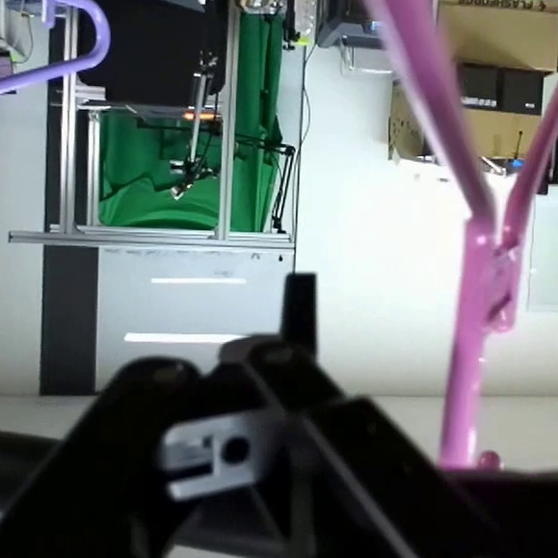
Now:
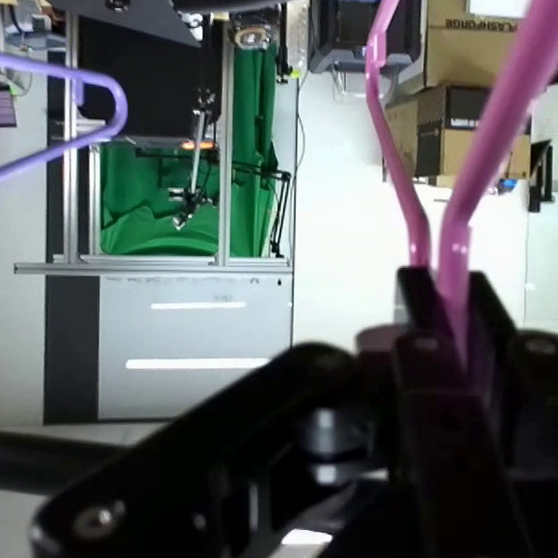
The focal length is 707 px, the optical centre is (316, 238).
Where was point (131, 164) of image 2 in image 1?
[132, 135]
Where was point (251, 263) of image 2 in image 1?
[252, 238]
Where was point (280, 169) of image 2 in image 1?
[284, 143]
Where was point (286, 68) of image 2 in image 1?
[293, 34]
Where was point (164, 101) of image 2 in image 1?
[166, 71]
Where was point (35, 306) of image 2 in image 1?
[32, 277]
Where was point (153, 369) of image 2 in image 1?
[152, 343]
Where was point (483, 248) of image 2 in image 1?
hidden
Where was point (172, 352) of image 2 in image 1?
[171, 327]
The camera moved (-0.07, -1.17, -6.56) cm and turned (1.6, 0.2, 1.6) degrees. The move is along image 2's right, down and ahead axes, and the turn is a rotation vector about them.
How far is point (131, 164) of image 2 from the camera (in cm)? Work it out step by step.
Match in image 1: (132, 135)
Lens distortion: small
With the camera's turn undone = (132, 135) rotated by (-1.6, -0.2, -1.6) degrees = (128, 160)
Shift in y = 160 − 164 = -4 px, too small to triangulate
Depth by eye ≈ 401.9 cm
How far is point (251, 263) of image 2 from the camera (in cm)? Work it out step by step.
Match in image 1: (252, 238)
Lens distortion: small
With the camera's turn undone = (252, 238) rotated by (-1.6, -0.2, -1.6) degrees = (250, 260)
Shift in y = 260 − 263 = -3 px, too small to triangulate
Depth by eye ≈ 382.4 cm
